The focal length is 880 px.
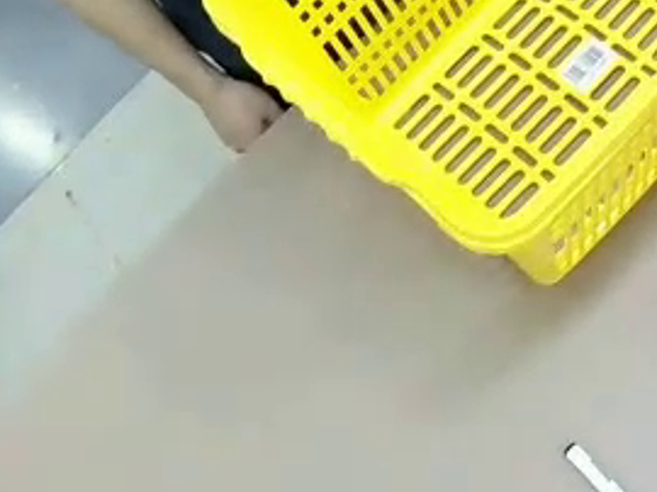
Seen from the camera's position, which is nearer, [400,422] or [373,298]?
[400,422]

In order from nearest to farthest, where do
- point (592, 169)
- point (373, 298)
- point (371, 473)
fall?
point (592, 169) → point (371, 473) → point (373, 298)

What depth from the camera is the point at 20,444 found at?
26.53 inches

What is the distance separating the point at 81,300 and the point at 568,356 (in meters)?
1.458

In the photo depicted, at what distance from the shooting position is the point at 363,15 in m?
0.592

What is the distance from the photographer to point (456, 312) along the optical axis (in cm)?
58.4

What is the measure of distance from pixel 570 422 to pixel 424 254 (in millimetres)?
154

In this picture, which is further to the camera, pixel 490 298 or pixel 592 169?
pixel 490 298

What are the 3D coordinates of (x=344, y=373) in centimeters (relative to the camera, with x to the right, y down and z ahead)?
(1.2, 8.7, 59.8)

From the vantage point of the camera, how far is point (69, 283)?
1870 millimetres

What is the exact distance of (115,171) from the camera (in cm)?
193.4

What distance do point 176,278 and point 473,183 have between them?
239 millimetres

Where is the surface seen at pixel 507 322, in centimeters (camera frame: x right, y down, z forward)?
(11.8, 4.9, 56.9)

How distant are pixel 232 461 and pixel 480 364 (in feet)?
0.610

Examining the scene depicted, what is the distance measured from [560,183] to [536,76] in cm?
25.4

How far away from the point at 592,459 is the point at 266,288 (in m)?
0.263

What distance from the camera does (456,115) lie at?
2.074 ft

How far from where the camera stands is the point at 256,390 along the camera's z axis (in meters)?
0.616

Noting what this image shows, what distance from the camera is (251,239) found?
664mm

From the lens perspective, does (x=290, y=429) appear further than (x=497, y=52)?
No

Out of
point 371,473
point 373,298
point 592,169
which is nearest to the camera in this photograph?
point 592,169

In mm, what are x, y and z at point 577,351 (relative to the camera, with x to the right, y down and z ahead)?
(160, 65, 545)

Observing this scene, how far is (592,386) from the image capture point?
53.4cm
